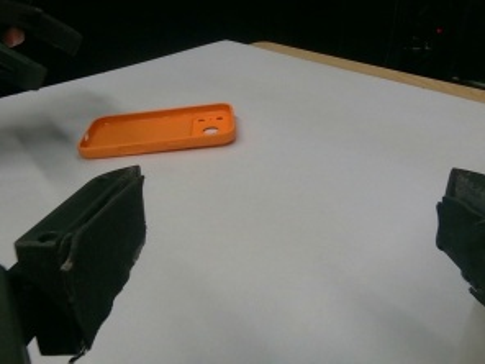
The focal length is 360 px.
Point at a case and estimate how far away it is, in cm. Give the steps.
Pixel: (158, 131)
Edges: (81, 139), (236, 123)
Apparent size = √((236 − 81)² + (139 − 123)²) = 156 px
Real size ≈ 15.7 cm
Distance = focal length × real size / apparent size = 360 × 15.7 / 156 = 36.2 cm
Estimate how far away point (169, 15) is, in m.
1.222
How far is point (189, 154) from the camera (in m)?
0.338
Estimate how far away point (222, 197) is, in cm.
28.1
